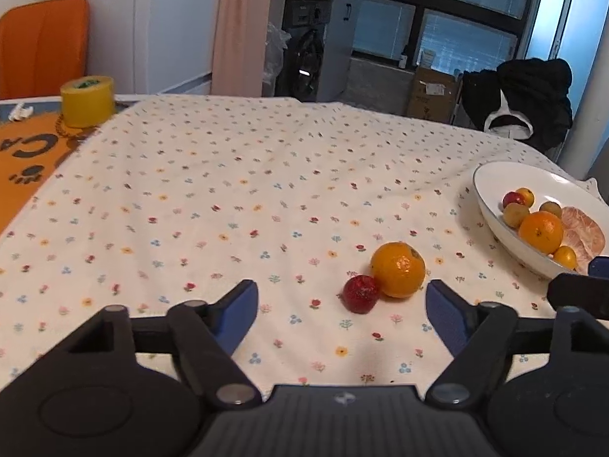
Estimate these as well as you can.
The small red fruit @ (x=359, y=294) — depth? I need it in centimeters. The z-distance from the camera to the small red fruit @ (x=359, y=294) is 23.0 centimeters.
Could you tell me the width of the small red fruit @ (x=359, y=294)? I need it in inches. From the image, the width of the small red fruit @ (x=359, y=294) is estimated at 0.9 inches.
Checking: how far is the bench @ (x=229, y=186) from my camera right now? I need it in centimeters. Relative to the camera, the bench @ (x=229, y=186) sits at a depth of 32.6 centimeters.
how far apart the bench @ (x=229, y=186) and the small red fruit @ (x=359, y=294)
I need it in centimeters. In the real scene, the bench @ (x=229, y=186) and the small red fruit @ (x=359, y=294) are separated by 16.7 centimeters, point to point.
